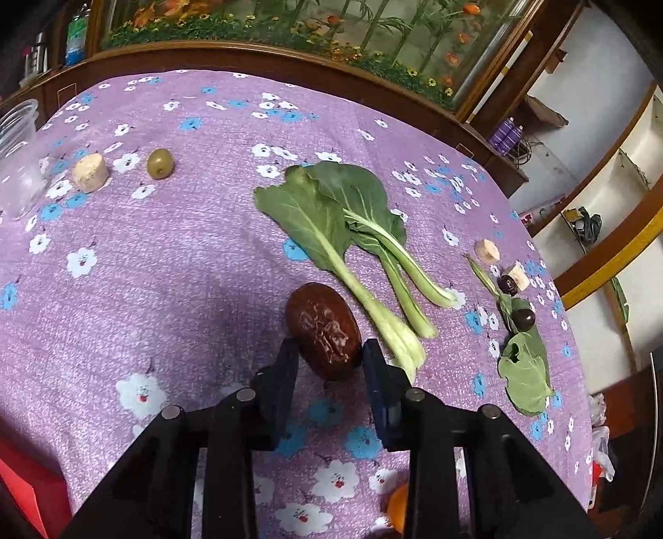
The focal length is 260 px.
(1) Estimate the distance between the camera and the spot at pixel (x=191, y=93).
Solution: The depth is 23.3 cm.
(2) Estimate the distance between the camera and the spot at pixel (x=187, y=270).
Solution: The depth is 13.1 cm.
(3) Estimate the distance between the camera and the spot at pixel (x=500, y=131).
Solution: The depth is 97.7 cm.
(4) Estimate the distance between the camera and the spot at pixel (x=252, y=129).
Solution: The depth is 23.1 cm.
(5) Estimate the distance between the camera and the spot at pixel (x=173, y=254).
Solution: The depth is 13.2 cm.
(6) Estimate the distance between the camera and the spot at pixel (x=385, y=328).
Solution: The depth is 14.5 cm.
(7) Give me the depth of the spot at pixel (x=475, y=144).
Solution: The spot at pixel (x=475, y=144) sits about 105.0 cm away.
